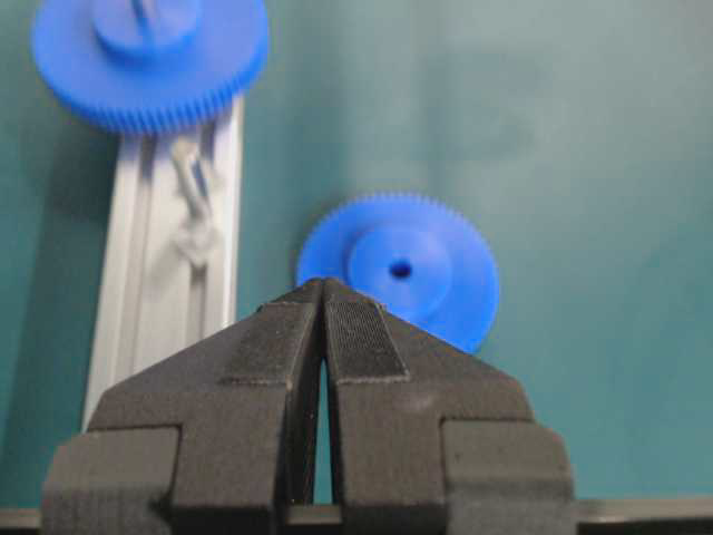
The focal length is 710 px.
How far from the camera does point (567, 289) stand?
378mm

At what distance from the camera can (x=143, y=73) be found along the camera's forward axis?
1.203 ft

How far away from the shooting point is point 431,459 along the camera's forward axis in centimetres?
8.8

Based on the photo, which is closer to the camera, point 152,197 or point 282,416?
point 282,416

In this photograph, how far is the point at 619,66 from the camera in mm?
450

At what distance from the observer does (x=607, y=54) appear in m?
0.455

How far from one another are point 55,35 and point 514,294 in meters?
0.280

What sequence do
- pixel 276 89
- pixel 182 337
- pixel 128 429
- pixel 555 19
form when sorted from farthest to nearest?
1. pixel 555 19
2. pixel 276 89
3. pixel 182 337
4. pixel 128 429

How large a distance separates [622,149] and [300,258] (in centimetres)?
20.4

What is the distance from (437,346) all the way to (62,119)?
36.5 cm

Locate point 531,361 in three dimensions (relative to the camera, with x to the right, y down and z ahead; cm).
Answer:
(9.5, 5.0, 35.8)

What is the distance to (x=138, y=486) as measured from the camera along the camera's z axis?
85 millimetres

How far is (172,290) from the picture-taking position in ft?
1.111

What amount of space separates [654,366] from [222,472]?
0.323 m

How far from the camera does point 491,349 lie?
14.19 inches

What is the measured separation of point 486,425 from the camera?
3.45 inches

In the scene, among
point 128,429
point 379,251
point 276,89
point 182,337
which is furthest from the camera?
point 276,89

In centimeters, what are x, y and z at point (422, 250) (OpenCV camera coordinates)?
(4.0, -0.6, 35.8)

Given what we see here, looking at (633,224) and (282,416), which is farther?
(633,224)

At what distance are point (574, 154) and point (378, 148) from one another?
11.6cm

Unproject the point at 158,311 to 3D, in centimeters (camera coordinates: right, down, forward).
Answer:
(-8.7, 2.3, 33.4)

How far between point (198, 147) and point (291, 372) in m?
0.289

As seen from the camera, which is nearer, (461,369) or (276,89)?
(461,369)
